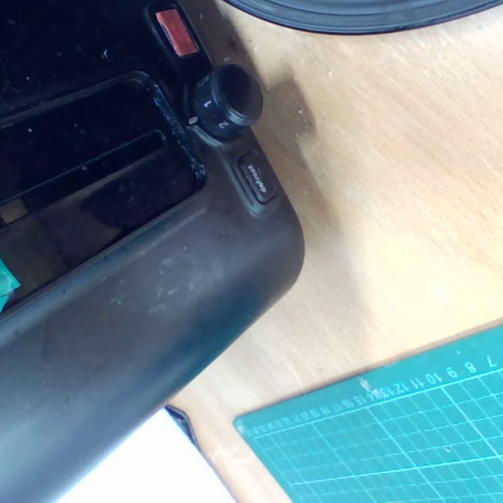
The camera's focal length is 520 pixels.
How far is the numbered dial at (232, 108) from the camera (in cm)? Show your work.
True size ≈ 3.0 cm
Edge pixels: (206, 76), (247, 127)
Size in the image = √((247 − 206)² + (127 − 76)²) = 65 px
Distance from the camera = focal length × true size / size in the image = 520 × 3.0 / 65 = 24.0 cm
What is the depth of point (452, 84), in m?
0.231
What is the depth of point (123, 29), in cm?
24.1
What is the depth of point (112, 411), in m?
0.203
